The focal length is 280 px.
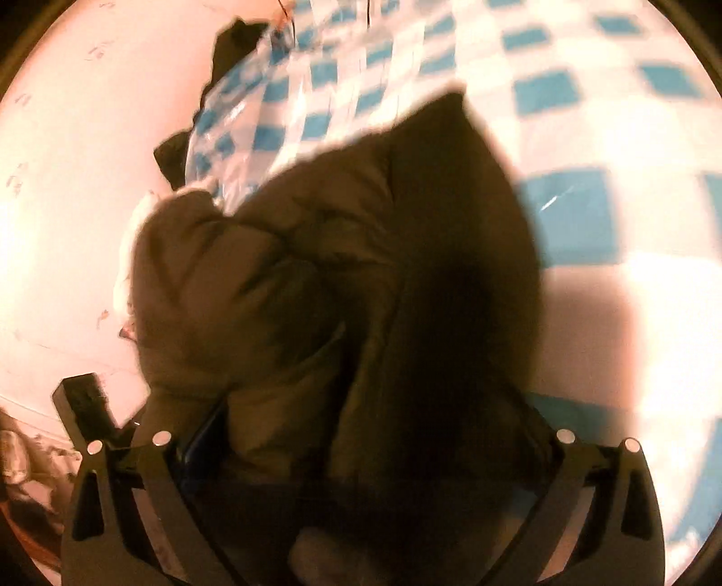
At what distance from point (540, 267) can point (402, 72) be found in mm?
323

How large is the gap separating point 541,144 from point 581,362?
122 mm

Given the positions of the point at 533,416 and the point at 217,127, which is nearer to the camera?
the point at 533,416

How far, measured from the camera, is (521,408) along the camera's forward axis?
0.09m

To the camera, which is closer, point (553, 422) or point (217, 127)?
point (553, 422)

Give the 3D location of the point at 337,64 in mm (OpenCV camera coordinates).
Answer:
(-42, -415, 350)

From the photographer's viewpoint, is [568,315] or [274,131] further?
[274,131]

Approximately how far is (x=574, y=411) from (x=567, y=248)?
0.234ft

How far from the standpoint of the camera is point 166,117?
549 millimetres

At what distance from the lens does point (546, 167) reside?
114mm

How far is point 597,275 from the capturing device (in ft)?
0.28

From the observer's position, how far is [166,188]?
61.2cm

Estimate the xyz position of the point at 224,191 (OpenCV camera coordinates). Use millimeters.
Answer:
(-256, -206, 443)

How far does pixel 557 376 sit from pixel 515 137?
5.56 inches

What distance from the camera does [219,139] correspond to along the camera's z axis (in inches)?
17.22

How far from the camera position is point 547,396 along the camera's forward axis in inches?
3.62

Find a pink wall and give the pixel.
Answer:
[67, 202]

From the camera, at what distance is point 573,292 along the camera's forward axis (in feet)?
0.31
